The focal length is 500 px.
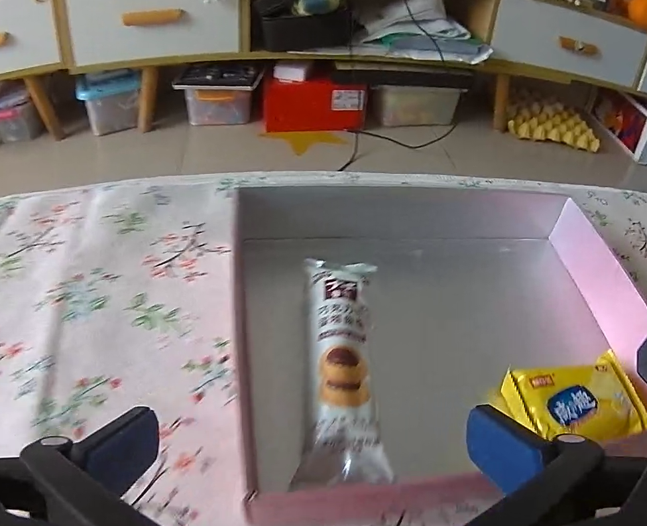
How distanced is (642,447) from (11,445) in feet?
1.085

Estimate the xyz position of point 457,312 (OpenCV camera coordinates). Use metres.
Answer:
(0.084, 0.030, 0.301)

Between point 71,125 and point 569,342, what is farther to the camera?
point 71,125

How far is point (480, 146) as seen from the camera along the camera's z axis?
111.6 cm

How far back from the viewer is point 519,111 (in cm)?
120.8

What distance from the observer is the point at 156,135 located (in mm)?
1060

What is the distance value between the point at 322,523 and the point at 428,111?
1063 mm

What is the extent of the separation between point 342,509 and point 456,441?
8.0 cm

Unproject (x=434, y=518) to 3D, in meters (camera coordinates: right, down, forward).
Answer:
(0.052, 0.117, 0.202)

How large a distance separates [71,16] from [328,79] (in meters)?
0.568

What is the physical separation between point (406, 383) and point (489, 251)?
0.137m

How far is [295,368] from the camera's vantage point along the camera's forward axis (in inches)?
10.19

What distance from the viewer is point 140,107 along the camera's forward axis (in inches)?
40.46

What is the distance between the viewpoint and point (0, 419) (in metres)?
0.214

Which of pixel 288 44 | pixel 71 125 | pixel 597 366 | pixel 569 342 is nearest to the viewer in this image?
pixel 597 366

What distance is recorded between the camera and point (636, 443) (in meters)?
0.199

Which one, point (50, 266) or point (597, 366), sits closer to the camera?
point (597, 366)

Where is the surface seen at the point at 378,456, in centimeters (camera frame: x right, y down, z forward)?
(2.4, 8.3, 20.1)

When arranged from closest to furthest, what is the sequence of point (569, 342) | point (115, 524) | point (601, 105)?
point (115, 524), point (569, 342), point (601, 105)

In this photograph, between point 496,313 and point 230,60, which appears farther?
point 230,60

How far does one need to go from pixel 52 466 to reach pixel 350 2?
1086 millimetres

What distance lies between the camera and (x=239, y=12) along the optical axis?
2.908 feet

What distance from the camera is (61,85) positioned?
3.248 ft
